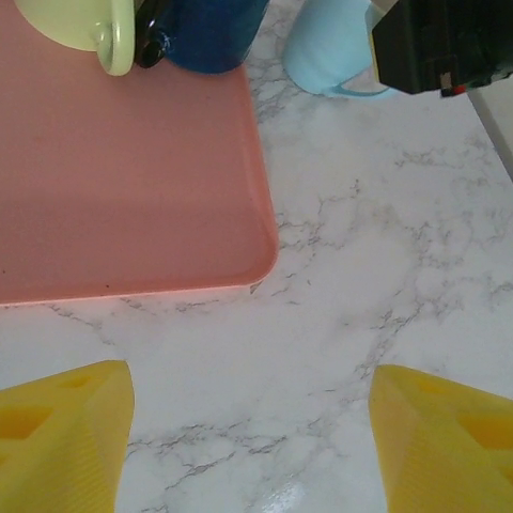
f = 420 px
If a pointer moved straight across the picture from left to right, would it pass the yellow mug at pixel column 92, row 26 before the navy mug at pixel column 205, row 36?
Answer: yes
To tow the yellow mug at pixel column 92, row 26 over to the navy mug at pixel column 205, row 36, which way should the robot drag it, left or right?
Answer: right
